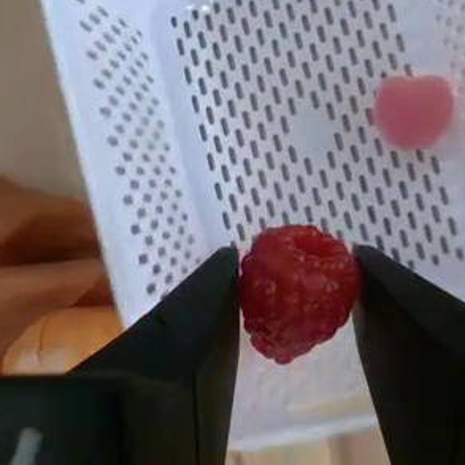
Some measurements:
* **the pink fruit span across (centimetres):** 3.1
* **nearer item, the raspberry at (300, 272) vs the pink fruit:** raspberry
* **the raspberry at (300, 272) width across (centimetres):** 2.1
